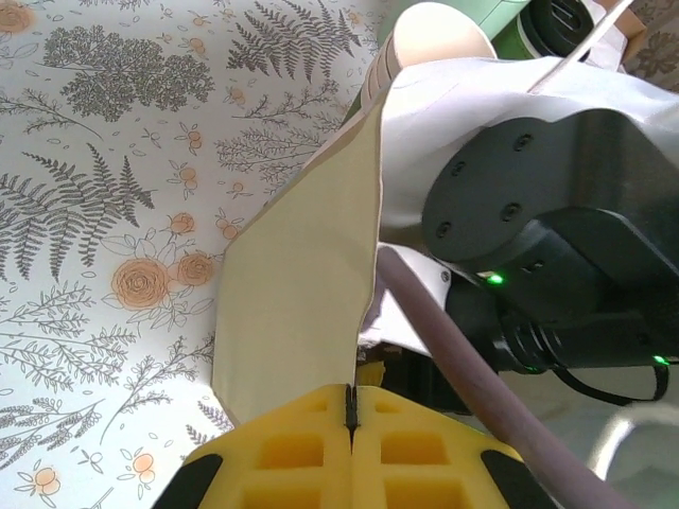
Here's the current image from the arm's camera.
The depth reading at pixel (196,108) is 14.6 inches.
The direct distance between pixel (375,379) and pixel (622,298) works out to 6.0 inches.
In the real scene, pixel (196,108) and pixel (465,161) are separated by 11.6 inches, point to point.
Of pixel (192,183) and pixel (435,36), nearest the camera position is pixel (435,36).
